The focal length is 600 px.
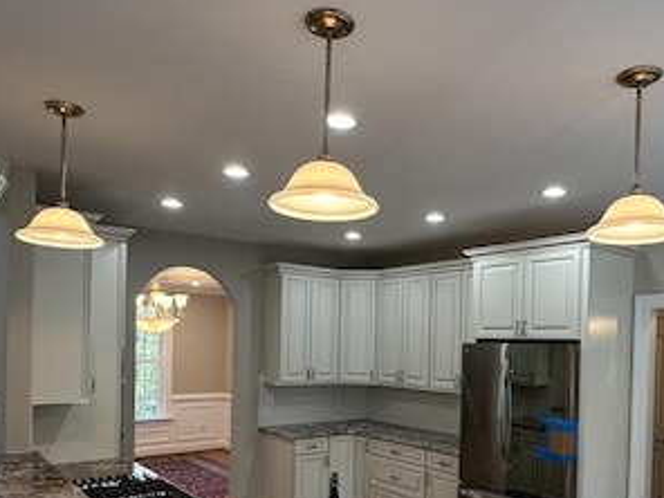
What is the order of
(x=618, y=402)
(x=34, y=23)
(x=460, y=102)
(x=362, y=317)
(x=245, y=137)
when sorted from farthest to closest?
(x=362, y=317), (x=618, y=402), (x=245, y=137), (x=460, y=102), (x=34, y=23)

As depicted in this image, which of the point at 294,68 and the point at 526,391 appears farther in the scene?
the point at 526,391

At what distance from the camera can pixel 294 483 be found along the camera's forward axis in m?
4.99

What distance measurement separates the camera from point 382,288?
5668mm

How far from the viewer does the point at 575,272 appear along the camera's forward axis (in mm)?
3674

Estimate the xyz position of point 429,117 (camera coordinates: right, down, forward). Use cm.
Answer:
(41, -51, 254)

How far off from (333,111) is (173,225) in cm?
289

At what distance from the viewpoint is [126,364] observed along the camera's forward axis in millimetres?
5332

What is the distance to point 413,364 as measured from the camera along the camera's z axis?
517cm

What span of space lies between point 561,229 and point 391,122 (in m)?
2.42

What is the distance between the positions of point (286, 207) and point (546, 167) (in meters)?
1.75

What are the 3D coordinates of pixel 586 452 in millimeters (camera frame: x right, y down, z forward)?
(1595, 1267, 3438)

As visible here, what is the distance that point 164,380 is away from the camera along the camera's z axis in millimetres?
9002

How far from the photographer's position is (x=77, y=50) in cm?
216

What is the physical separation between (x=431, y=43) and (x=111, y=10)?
0.94 m

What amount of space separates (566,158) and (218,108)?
5.39ft

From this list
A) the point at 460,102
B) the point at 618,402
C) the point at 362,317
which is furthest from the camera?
the point at 362,317

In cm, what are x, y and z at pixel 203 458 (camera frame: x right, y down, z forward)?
(-186, 310, 850)

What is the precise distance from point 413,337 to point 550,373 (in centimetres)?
168

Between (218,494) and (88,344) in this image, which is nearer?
(88,344)

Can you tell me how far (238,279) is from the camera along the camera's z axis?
5645 mm

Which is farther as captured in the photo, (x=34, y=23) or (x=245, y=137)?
(x=245, y=137)

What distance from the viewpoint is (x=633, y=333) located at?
377cm
